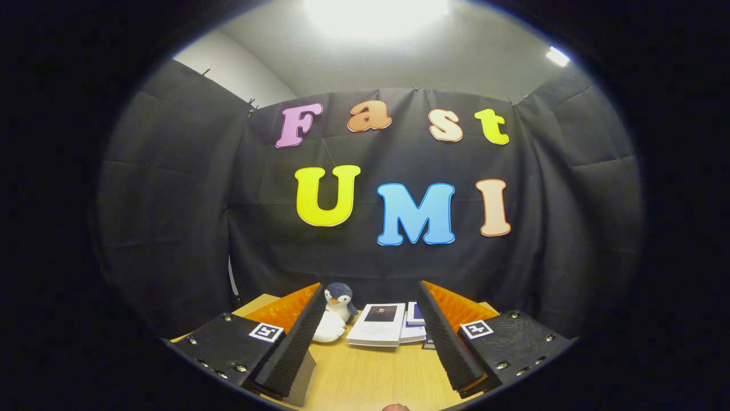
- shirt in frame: N
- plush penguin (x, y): 337,315
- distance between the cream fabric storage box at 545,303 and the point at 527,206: Not visible
